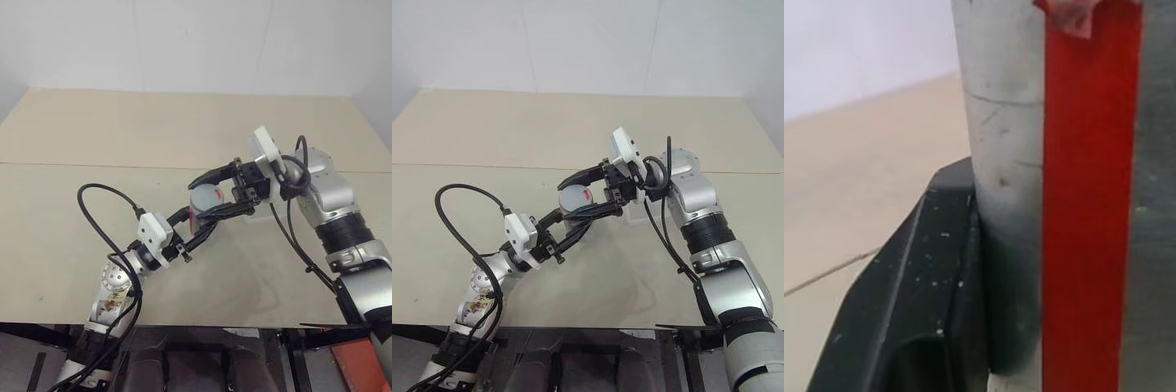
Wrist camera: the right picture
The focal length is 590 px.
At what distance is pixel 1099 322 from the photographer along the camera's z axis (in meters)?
0.068

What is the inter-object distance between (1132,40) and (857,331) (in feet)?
0.135

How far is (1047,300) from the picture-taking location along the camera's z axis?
6.9 cm

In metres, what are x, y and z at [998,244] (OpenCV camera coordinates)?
(0.002, 0.006, 0.072)

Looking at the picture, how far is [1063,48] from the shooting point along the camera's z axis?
5.8 centimetres

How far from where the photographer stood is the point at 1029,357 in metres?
0.075

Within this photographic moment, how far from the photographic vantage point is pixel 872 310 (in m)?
0.065

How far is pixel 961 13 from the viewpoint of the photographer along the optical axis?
0.066 metres

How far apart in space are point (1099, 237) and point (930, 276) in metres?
0.019

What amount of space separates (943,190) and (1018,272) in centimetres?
1.5

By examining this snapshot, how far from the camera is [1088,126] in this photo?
0.195 feet

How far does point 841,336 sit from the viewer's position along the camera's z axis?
65 mm

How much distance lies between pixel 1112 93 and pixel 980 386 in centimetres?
4.0

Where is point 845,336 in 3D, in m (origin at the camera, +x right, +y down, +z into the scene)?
(-0.014, 0.014, 0.065)

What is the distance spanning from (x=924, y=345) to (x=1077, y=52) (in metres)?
0.033

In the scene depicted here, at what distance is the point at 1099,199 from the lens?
6.2cm

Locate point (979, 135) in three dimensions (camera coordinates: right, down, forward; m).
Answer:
(0.000, -0.007, 0.069)
